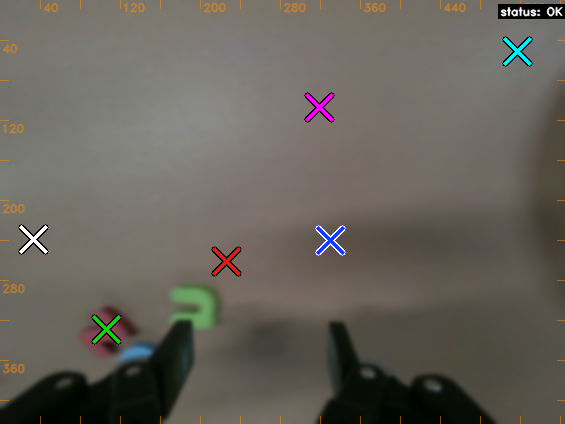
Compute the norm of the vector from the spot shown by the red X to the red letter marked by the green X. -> Looks like 7.9 centimetres.
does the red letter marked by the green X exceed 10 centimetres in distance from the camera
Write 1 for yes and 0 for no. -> 1
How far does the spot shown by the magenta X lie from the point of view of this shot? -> Roughly 18.3 centimetres.
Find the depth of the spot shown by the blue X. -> About 18.9 centimetres from the camera.
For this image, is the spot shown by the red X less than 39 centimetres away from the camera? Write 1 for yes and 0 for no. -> 1
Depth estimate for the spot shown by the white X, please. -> I'd say 20.0 centimetres.
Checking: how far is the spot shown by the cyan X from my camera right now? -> About 17.4 centimetres.
